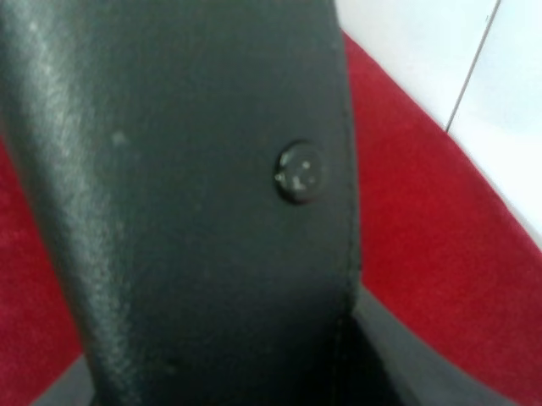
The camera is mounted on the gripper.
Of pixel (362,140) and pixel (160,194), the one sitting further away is pixel (362,140).
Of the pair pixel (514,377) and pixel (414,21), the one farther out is pixel (414,21).
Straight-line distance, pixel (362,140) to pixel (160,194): 35.4 centimetres.
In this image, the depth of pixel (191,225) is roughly 7.6 centimetres.
